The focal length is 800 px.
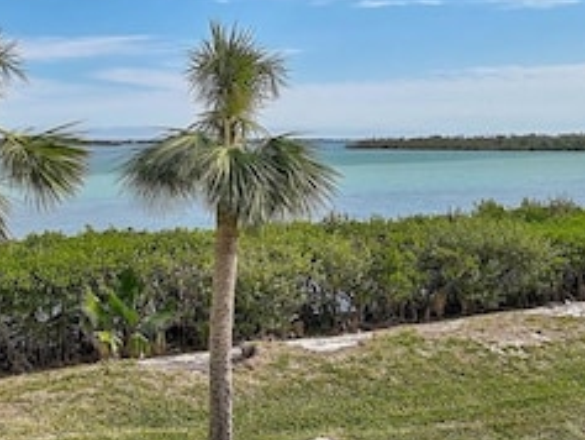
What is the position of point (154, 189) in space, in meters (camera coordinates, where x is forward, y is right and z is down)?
(4.25, -0.74, -0.17)

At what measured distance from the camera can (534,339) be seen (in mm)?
9677

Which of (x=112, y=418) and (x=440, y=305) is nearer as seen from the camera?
(x=112, y=418)

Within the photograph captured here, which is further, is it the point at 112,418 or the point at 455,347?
the point at 455,347

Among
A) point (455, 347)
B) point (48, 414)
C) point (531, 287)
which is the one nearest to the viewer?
point (48, 414)

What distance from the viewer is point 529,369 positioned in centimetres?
894

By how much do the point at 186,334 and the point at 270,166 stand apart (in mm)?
5985

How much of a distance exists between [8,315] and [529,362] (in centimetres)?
574

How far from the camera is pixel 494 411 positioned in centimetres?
792

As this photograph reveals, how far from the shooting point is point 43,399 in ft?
25.7

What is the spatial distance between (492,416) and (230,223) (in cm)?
452

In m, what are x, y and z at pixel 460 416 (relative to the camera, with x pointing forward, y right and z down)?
(7.79, 1.56, 1.81)

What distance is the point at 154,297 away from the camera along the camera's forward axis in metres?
9.53

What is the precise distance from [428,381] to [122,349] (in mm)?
3460

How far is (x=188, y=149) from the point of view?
4171mm

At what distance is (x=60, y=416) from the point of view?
24.4 ft

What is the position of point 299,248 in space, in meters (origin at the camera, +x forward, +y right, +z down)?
(10.24, 0.08, 0.34)

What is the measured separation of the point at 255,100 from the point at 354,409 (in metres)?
4.37

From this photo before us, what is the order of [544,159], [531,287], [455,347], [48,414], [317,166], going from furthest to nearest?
1. [544,159]
2. [531,287]
3. [455,347]
4. [48,414]
5. [317,166]

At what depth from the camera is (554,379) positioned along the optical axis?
28.6 ft

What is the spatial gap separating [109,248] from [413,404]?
399 centimetres

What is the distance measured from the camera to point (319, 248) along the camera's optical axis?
10317 mm
